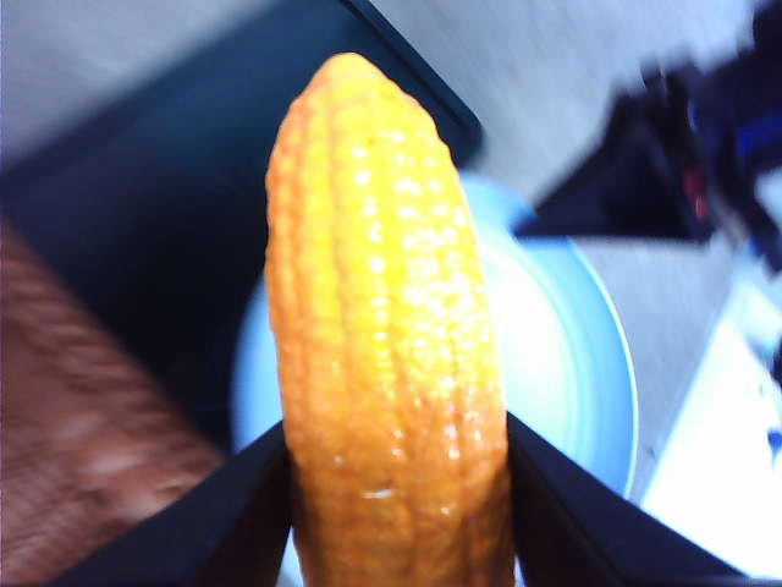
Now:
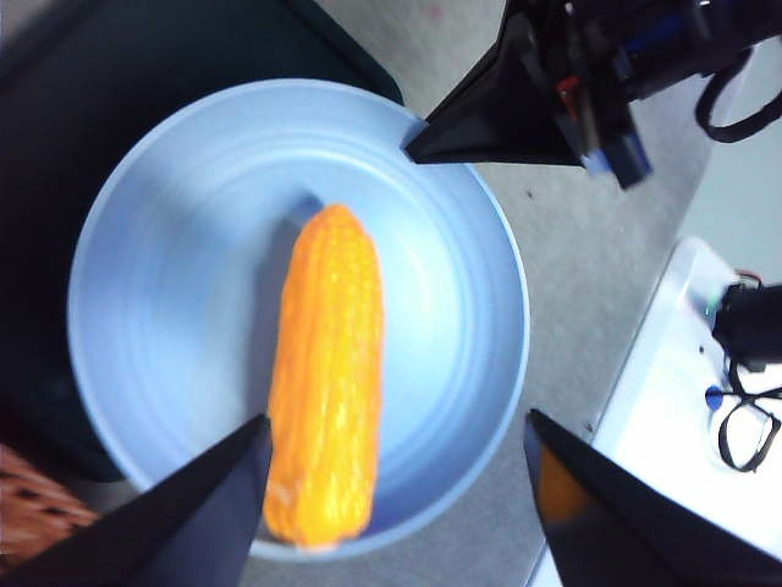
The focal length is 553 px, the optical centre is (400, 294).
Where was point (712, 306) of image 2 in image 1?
[769, 350]
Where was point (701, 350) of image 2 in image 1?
[761, 389]
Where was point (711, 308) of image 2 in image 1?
[768, 351]
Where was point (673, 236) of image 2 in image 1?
[727, 280]
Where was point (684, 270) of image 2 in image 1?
[740, 313]
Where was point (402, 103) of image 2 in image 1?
[482, 137]
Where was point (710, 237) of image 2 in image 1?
[763, 286]
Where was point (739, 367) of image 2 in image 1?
out of view
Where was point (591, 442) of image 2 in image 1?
[655, 468]
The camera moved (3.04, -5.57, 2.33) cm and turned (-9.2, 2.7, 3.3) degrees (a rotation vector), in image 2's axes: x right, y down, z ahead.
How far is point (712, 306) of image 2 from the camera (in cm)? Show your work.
In image 1: (769, 350)
Lens distortion: small
With the camera's turn undone = (769, 350) rotated by (9.2, -2.7, -3.3) degrees = (732, 241)
Shift in y = 241 - 306 = -65 px
Pixels from centre = 241 - 294 = -53 px
Depth = (focal length × move down - pixels from centre × move ahead) / shift = (553 × (-5.57) - (-53) × 2.33) / (-65) = (-3080.21 - (-123.49)) / (-65) = -2956.72 / (-65) = 45.5 cm
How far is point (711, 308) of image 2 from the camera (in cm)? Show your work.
In image 1: (768, 351)
Lens distortion: small
With the camera's turn undone = (768, 351) rotated by (9.2, -2.7, -3.3) degrees = (731, 242)
Shift in y = 242 - 308 = -66 px
Pixels from centre = 242 - 294 = -52 px
Depth = (focal length × move down - pixels from centre × move ahead) / shift = (553 × (-5.57) - (-52) × 2.33) / (-66) = (-3080.21 - (-121.16)) / (-66) = -2959.05 / (-66) = 44.8 cm
